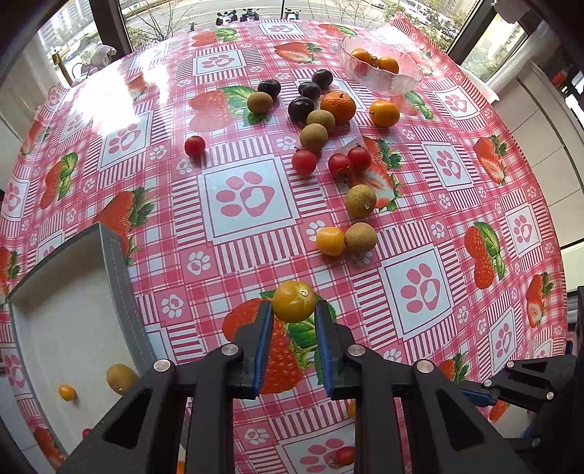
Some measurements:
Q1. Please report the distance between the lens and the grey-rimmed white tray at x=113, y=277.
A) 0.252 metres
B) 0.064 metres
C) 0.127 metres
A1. C)

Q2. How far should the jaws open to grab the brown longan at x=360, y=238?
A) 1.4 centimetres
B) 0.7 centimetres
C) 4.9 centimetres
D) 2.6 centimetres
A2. D)

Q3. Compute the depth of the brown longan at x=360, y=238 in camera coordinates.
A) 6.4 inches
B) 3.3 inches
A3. A)

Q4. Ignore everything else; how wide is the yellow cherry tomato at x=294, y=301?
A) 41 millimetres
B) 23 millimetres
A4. B)

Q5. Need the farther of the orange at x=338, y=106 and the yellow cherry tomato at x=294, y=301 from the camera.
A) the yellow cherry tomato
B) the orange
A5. B)

